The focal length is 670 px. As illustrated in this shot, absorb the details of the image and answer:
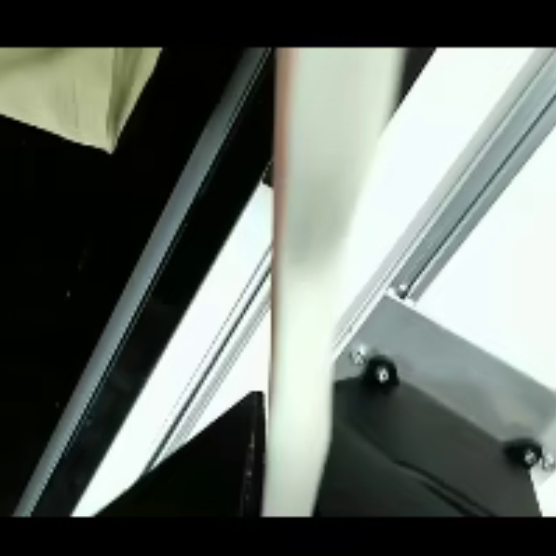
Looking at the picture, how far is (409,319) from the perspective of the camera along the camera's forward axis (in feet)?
1.27

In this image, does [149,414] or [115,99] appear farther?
[149,414]

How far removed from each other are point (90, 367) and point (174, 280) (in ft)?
0.30

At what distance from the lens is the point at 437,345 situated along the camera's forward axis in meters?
0.39

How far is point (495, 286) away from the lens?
371mm

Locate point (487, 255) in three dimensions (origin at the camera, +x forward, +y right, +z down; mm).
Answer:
(364, 112, -12)

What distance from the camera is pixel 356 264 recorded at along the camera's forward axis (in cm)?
37.6

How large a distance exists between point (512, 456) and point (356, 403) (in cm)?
10.9

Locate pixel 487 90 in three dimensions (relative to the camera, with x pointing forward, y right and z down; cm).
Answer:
(32.6, 9.9, -8.9)

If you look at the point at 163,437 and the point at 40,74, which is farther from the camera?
the point at 163,437

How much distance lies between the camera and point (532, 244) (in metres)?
0.36

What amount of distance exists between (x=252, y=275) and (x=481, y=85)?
0.16 metres

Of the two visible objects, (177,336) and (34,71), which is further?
(177,336)

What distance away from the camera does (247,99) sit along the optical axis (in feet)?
1.16

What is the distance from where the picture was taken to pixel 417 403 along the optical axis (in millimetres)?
401

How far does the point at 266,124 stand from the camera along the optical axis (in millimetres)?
357

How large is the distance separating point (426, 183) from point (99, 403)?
10.36 inches

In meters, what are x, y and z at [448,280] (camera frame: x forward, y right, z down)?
(0.373, 0.093, 0.002)

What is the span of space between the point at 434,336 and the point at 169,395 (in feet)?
0.58

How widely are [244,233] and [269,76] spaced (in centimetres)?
8.9

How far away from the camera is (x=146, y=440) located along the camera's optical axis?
0.47 metres
